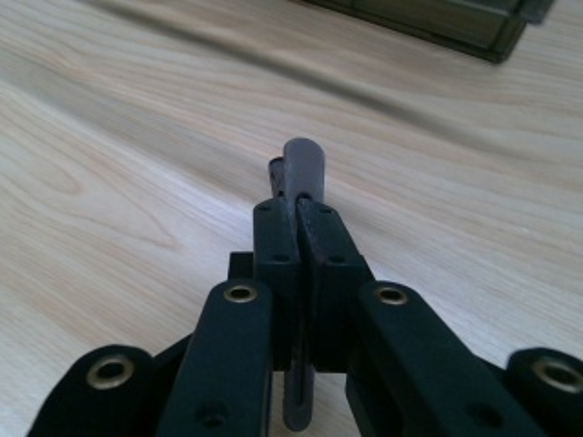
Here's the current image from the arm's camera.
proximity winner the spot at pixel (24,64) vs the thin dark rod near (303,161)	the thin dark rod near (303,161)
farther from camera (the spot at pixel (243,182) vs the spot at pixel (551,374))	the spot at pixel (243,182)
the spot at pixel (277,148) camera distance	0.165 m
